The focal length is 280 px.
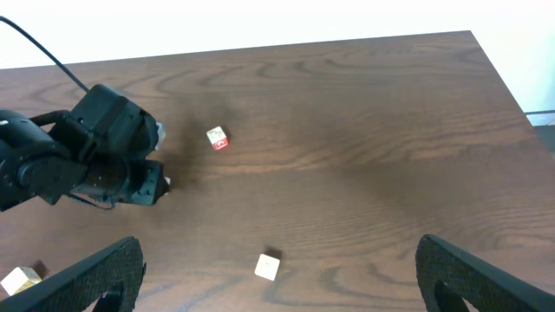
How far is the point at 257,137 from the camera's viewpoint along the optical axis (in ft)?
1.903

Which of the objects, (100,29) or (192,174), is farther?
(100,29)

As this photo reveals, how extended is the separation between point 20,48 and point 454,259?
3.076ft

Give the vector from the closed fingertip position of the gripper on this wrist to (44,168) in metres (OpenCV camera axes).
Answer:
(-0.209, -0.022, 0.158)

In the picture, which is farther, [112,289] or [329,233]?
[329,233]

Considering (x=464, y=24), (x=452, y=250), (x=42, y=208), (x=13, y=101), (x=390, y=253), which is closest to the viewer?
(x=452, y=250)

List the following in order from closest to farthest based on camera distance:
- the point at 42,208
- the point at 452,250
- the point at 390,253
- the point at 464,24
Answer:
the point at 452,250 < the point at 390,253 < the point at 42,208 < the point at 464,24

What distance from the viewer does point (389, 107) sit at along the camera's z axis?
60.7 cm

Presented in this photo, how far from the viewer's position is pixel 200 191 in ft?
1.728

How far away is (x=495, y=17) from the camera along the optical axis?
696 millimetres

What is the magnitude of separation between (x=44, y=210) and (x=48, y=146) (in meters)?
0.363

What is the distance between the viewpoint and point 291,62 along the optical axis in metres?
0.678

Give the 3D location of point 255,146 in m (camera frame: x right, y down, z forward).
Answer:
(-0.040, -0.017, 0.570)

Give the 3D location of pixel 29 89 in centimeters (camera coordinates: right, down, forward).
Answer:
(-58.4, -15.4, 66.1)

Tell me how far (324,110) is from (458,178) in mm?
287

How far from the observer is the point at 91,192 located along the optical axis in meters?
0.330

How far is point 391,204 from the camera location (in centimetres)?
50.5

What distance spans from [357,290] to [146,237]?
0.363 metres

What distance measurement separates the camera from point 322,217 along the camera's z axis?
496 millimetres

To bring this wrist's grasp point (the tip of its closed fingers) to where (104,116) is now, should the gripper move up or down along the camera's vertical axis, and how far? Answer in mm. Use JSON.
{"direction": "up", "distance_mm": 76}

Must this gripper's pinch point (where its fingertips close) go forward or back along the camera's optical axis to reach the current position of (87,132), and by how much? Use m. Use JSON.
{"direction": "forward", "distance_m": 0.203}

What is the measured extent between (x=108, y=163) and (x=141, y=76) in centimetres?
40.7

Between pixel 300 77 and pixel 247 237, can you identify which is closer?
pixel 247 237

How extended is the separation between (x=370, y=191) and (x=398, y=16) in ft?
1.473

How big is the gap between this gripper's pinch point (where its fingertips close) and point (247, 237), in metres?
0.407

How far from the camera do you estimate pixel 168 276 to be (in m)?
0.458

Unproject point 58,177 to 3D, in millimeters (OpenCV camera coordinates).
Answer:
(-209, 22, 268)
